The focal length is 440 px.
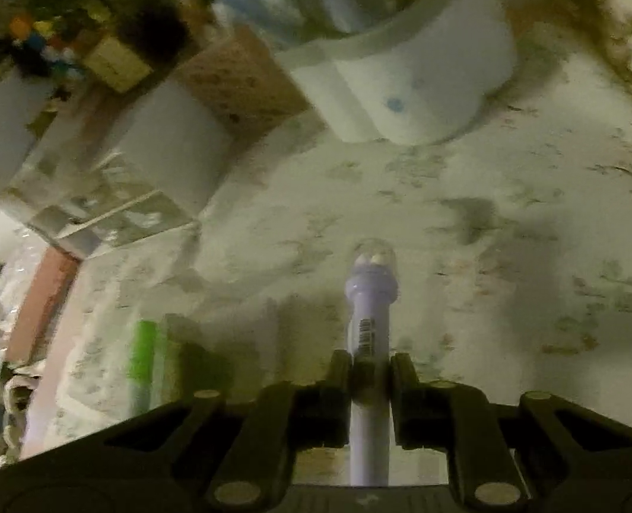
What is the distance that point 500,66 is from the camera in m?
0.242

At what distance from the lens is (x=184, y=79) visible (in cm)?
35.5

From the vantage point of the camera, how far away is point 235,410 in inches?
3.31

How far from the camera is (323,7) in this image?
0.711 feet

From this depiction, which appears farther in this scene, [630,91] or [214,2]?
[214,2]

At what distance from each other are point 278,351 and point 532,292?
140 millimetres

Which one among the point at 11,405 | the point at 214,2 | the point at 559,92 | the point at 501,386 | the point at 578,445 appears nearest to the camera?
the point at 578,445

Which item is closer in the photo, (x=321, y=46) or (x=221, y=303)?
(x=321, y=46)

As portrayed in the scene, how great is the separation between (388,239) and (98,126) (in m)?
0.292

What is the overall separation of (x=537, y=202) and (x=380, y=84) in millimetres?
106

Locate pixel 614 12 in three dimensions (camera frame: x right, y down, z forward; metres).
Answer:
(0.173, -0.149, 0.189)

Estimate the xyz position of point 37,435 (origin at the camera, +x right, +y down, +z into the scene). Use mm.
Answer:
(-299, 183, 370)

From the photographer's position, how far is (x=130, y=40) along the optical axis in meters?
0.315

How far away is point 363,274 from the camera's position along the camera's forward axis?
0.512ft

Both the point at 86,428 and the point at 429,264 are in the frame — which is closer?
the point at 429,264

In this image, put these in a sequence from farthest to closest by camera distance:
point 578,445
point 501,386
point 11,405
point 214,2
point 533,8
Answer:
point 11,405, point 214,2, point 533,8, point 501,386, point 578,445

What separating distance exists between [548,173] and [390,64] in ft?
0.334

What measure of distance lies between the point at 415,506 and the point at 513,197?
19.3 centimetres

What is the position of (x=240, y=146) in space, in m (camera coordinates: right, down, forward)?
(-0.071, -0.101, 0.396)

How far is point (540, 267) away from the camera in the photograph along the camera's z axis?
18.4cm

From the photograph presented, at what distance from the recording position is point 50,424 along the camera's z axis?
36.1cm

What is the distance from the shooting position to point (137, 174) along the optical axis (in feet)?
1.067

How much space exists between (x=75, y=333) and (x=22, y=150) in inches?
7.53
